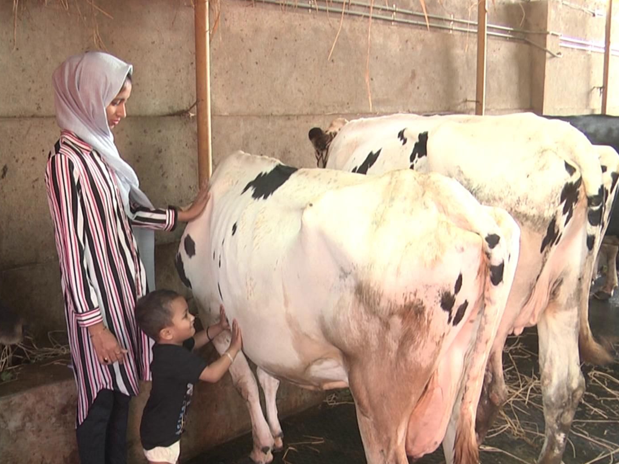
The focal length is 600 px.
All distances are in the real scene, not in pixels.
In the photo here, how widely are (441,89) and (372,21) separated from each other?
126 centimetres

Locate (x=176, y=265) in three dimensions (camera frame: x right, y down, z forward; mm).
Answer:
(-711, 179, 3147)

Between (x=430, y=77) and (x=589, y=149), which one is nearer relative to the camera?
(x=589, y=149)

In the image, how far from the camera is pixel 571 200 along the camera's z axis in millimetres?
2702

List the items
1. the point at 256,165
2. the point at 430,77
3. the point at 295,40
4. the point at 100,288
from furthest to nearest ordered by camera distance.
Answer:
the point at 430,77, the point at 295,40, the point at 256,165, the point at 100,288

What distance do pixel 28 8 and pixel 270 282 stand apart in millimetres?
2244

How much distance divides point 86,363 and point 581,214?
2.29 m

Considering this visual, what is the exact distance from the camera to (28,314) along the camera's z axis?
135 inches

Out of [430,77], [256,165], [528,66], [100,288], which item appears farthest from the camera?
[528,66]

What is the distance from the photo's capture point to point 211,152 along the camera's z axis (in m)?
4.01

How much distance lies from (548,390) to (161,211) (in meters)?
2.08

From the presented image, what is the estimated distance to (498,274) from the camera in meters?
2.00

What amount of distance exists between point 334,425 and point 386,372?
72.0 inches

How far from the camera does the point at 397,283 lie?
191 cm

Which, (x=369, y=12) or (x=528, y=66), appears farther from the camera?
(x=528, y=66)

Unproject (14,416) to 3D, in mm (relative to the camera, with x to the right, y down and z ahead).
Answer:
(-1366, 854, 2685)

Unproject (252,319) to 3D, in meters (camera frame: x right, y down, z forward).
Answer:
(-0.23, 0.36, 2.42)

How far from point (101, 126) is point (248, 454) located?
2007 millimetres

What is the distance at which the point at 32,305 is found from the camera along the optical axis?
3.44m

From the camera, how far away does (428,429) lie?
2.20m

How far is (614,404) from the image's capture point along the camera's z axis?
4020 millimetres

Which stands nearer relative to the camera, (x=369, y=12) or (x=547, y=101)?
(x=369, y=12)

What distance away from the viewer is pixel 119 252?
2.42 metres
